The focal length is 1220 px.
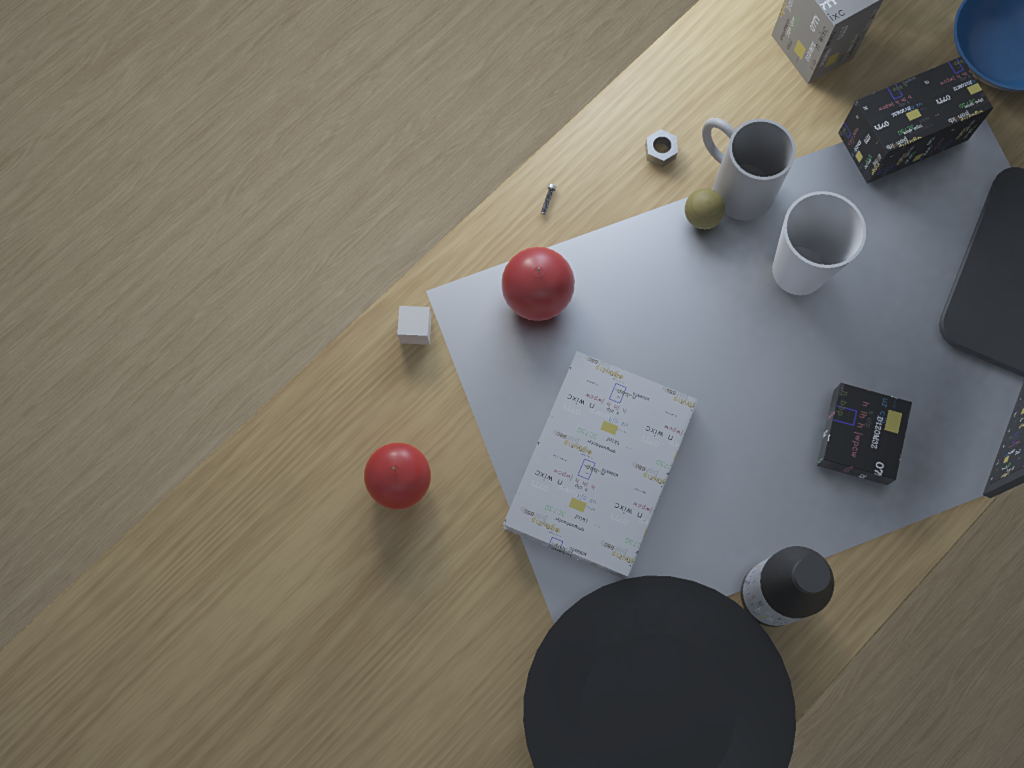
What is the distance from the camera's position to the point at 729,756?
1.151 meters

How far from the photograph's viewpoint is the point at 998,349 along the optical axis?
49.34 inches

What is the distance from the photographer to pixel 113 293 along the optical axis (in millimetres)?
2099

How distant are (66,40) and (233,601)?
1.439m

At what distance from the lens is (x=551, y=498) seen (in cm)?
119.4

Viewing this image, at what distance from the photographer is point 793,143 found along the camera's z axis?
3.988 feet

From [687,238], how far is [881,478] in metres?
0.319

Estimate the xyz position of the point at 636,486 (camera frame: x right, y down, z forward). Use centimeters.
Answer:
(12.2, 10.1, 119.7)

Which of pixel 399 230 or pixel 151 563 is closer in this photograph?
pixel 151 563

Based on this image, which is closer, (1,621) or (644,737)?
(644,737)

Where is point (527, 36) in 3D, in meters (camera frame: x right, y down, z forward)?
(0.028, -0.636, 2.231)

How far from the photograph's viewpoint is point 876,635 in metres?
1.943

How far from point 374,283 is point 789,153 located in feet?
3.339

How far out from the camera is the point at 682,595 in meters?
1.181

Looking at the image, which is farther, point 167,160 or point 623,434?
point 167,160

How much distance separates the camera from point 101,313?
6.854 ft

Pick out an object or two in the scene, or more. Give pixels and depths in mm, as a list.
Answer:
- mug [757, 158]: 1297 mm

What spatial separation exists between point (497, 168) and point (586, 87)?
0.742 feet
